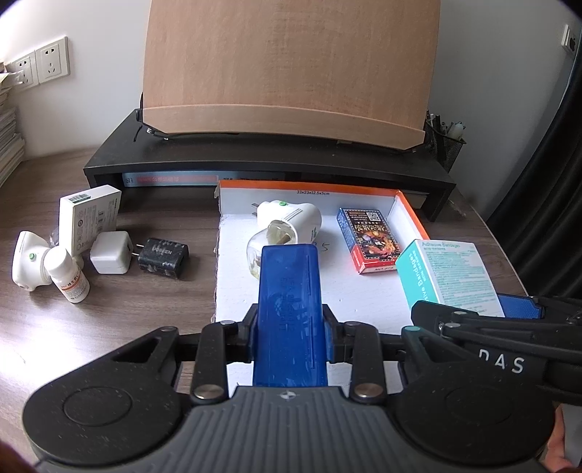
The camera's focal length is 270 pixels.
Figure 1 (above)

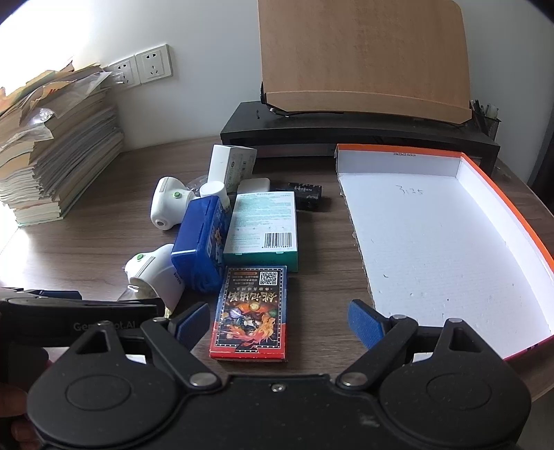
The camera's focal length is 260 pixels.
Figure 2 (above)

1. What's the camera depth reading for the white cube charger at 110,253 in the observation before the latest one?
Around 23.0 centimeters
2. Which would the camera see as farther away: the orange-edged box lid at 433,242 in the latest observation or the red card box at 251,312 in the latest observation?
The orange-edged box lid
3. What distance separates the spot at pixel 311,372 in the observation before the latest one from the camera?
Around 10.4 centimeters
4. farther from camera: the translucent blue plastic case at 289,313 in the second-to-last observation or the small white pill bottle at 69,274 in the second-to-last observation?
The small white pill bottle
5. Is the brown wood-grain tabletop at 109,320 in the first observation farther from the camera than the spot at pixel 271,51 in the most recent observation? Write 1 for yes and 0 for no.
0
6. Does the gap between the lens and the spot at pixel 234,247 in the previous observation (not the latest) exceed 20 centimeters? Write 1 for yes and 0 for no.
1
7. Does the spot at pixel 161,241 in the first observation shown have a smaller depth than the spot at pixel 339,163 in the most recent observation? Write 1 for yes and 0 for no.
1
